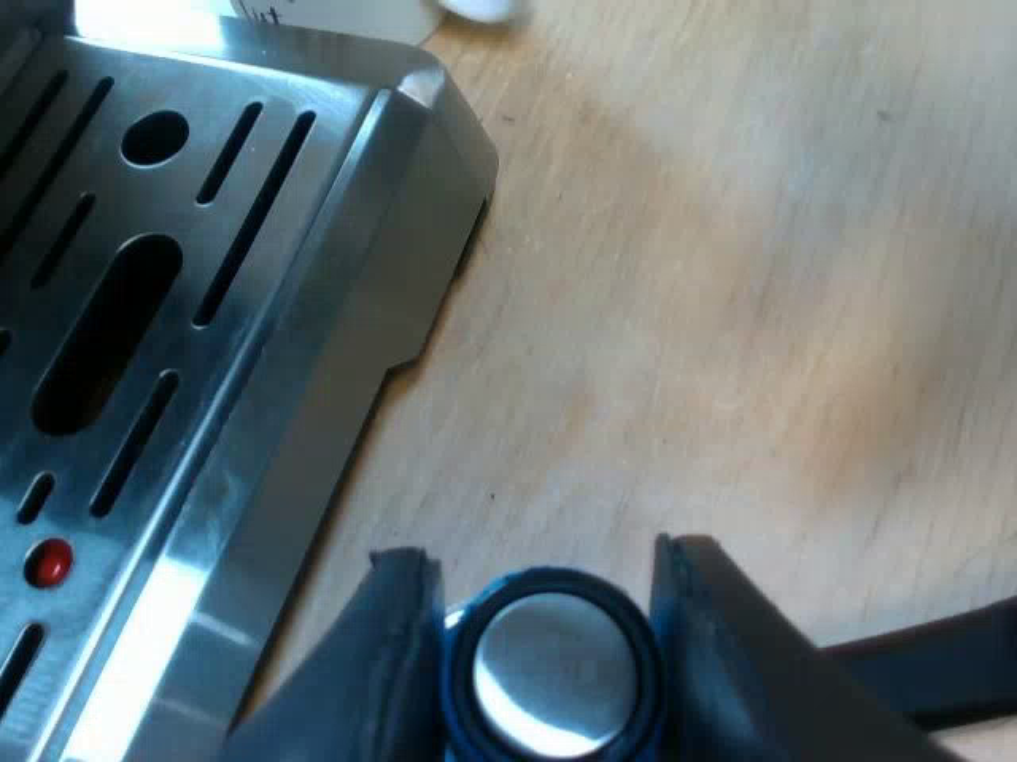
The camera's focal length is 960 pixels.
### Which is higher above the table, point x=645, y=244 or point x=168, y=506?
point x=168, y=506

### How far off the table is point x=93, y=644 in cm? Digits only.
5.6

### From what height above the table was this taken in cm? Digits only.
24.1

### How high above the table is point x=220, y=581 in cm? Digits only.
4.8

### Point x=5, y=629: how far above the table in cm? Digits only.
5.7

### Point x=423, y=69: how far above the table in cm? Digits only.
5.2

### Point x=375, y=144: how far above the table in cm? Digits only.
5.6

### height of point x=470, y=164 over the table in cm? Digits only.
2.9

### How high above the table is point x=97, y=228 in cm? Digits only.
5.7

